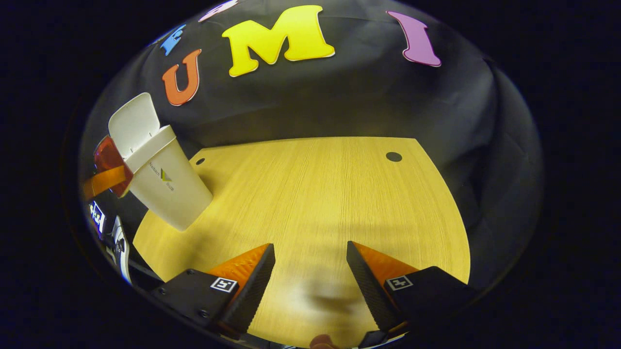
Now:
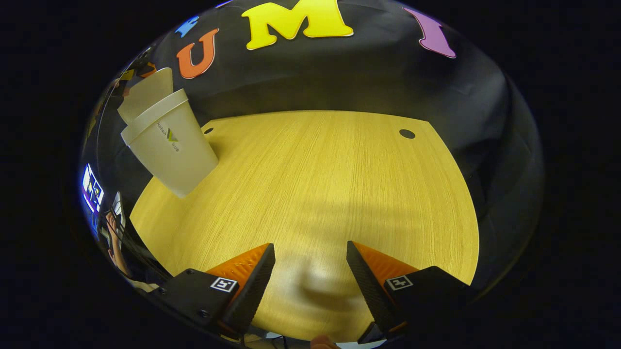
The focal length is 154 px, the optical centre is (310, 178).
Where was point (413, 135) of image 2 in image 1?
[399, 156]
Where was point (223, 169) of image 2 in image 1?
[219, 204]
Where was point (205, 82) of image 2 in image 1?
[192, 111]
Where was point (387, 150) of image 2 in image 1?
[374, 173]
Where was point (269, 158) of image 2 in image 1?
[263, 189]
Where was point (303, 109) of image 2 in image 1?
[291, 136]
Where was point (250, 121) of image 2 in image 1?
[241, 149]
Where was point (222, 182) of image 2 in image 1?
[221, 213]
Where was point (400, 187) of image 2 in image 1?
[388, 208]
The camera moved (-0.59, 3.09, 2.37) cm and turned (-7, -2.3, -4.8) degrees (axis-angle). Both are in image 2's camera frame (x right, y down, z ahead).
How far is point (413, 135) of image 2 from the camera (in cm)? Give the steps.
Same point in image 1: (399, 156)
Lens distortion: too large to triangulate
Depth ≈ 36.3 cm
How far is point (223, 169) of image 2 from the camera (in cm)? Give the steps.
Same point in image 1: (219, 204)
Lens distortion: too large to triangulate
Depth ≈ 36.8 cm
